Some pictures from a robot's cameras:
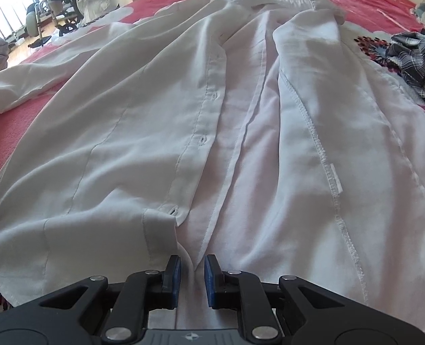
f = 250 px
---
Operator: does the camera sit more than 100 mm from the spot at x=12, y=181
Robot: Yes
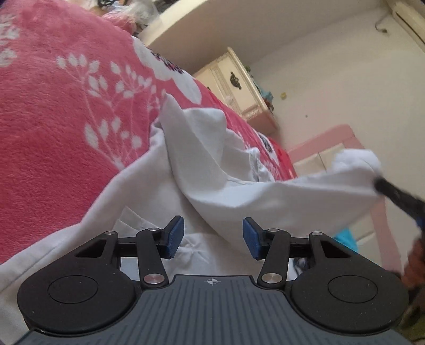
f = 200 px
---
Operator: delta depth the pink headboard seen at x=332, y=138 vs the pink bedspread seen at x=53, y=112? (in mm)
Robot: 1001
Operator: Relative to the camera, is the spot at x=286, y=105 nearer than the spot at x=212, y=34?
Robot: No
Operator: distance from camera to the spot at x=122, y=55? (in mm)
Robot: 203
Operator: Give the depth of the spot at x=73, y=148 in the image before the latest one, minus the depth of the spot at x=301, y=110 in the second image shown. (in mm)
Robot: -1067
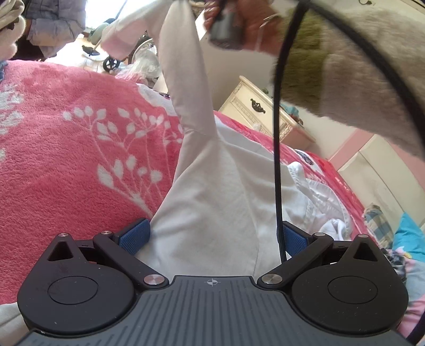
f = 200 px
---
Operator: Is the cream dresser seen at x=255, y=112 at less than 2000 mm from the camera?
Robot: Yes
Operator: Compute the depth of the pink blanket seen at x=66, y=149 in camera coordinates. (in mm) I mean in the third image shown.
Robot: 134
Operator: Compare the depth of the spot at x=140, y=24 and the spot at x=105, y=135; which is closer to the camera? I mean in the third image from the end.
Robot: spot at x=105, y=135
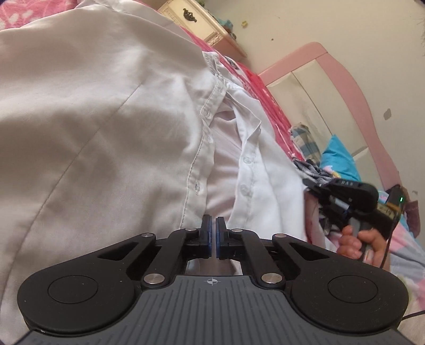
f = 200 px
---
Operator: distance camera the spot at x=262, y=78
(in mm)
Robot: 1080
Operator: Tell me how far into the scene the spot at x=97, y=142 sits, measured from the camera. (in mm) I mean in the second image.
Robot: 138
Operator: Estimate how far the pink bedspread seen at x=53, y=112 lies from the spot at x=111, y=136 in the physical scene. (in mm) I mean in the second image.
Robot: 58
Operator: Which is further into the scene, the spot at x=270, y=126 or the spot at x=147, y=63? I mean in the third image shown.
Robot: spot at x=147, y=63
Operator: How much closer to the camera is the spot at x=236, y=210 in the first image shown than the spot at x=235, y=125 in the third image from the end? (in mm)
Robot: 344
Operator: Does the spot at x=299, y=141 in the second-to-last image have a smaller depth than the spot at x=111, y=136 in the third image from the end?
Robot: No
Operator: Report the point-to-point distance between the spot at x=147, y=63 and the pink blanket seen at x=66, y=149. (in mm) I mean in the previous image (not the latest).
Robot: 1402
